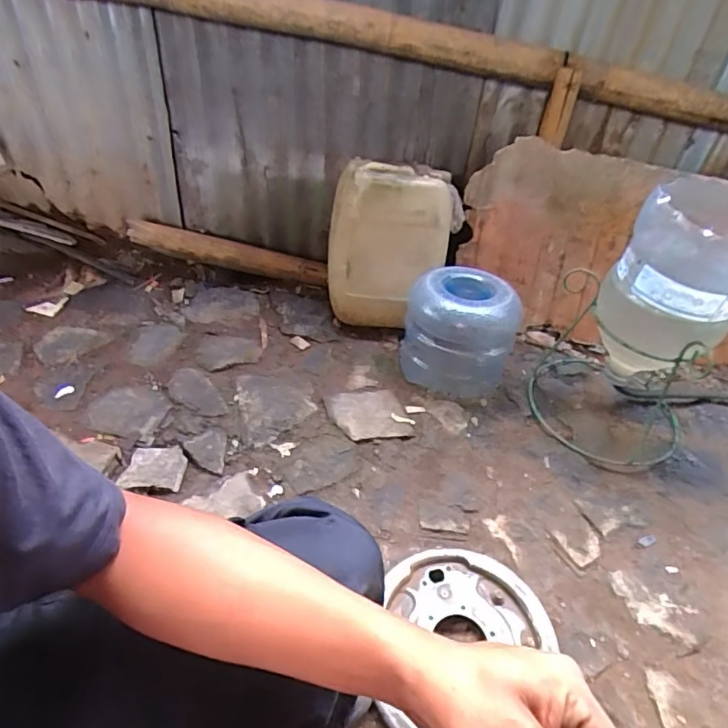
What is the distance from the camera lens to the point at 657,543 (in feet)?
3.249

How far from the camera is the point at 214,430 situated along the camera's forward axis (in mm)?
1057

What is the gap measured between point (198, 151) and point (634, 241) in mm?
1002

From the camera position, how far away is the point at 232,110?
1179 mm

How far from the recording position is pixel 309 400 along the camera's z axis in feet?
3.792

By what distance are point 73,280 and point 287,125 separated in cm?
67.1

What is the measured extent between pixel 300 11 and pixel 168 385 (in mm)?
801

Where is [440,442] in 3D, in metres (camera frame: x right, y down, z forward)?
(0.169, 0.173, 1.130)

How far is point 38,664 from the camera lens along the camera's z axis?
0.403m

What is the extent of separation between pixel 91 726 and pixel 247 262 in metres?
1.133

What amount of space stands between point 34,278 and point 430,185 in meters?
1.002

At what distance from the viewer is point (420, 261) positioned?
1241mm

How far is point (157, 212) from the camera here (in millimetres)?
1338

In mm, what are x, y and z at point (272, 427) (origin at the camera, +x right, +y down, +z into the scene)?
(-193, 133, 1082)

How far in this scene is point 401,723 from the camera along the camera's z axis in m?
0.716

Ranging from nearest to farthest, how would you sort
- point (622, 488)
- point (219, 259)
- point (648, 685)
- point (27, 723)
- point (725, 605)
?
point (27, 723), point (648, 685), point (725, 605), point (622, 488), point (219, 259)

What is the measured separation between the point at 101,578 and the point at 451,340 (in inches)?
34.42

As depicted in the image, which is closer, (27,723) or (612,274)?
(27,723)

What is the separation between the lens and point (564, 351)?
1406mm

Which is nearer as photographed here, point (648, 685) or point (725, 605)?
point (648, 685)

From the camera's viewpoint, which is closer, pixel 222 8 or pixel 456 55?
pixel 222 8

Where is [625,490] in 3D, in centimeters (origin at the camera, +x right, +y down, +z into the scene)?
(54.7, 26.5, 107.3)

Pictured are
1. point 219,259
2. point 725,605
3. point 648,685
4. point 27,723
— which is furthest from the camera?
point 219,259
